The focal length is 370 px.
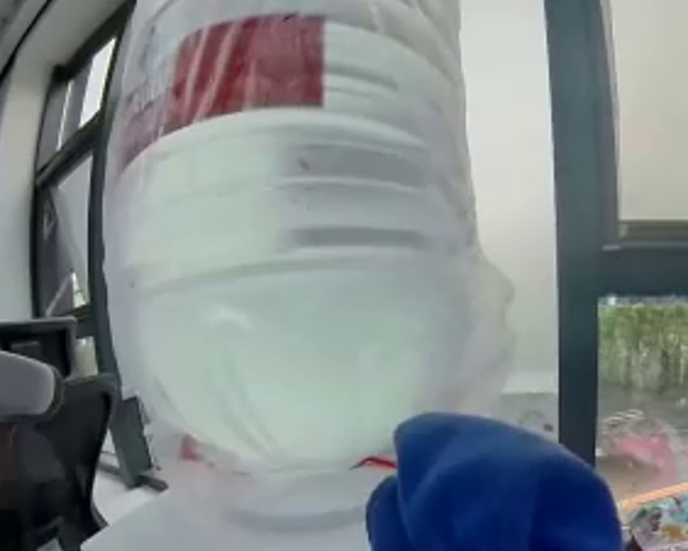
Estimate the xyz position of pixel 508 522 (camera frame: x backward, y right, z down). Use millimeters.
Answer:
(-76, 39, 65)

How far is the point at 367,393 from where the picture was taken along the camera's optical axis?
18.9cm

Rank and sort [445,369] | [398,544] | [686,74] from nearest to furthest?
1. [398,544]
2. [445,369]
3. [686,74]

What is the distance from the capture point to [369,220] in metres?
0.187

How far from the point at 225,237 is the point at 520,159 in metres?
0.695

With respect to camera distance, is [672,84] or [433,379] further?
[672,84]

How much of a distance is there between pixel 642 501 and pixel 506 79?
2.965 feet

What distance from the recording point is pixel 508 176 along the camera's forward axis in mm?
718

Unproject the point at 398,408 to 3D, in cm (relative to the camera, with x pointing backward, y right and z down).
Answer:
(-19.7, 2.7, 7.2)

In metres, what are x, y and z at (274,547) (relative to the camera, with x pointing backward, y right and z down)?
(-0.191, -0.054, 0.151)

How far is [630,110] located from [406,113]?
2.358ft

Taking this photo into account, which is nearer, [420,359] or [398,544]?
[398,544]

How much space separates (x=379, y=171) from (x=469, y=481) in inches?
5.90

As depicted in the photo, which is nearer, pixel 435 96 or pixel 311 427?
pixel 311 427

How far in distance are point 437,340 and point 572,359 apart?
516 mm

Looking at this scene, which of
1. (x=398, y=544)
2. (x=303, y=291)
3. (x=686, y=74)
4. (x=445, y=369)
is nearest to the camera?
(x=398, y=544)

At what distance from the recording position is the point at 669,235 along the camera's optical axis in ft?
1.653

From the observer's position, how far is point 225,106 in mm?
191

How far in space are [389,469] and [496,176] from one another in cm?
66.7

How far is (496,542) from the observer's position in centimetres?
7.5

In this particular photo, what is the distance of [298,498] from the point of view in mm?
214

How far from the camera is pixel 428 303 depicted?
0.192m

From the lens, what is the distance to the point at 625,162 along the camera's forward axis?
0.602m
